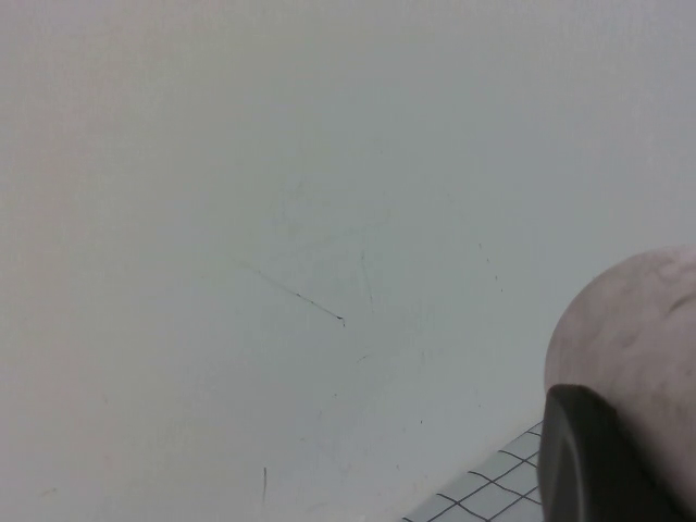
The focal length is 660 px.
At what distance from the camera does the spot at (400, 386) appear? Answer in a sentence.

Along the camera's viewing axis, the spot at (400, 386) is 61 centimeters out.

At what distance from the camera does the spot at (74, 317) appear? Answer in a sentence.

Along the camera's viewing axis, the spot at (74, 317) is 46 centimeters out.

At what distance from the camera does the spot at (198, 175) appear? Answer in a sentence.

Along the camera's viewing axis, the spot at (198, 175) is 48 centimeters out.

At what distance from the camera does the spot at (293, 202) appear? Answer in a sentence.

Along the camera's viewing axis, the spot at (293, 202) is 52 centimeters out.

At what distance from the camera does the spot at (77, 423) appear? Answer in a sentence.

Along the camera's viewing axis, the spot at (77, 423) is 47 centimeters out.

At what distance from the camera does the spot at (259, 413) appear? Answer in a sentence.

Along the camera's viewing axis, the spot at (259, 413) is 55 centimeters out.

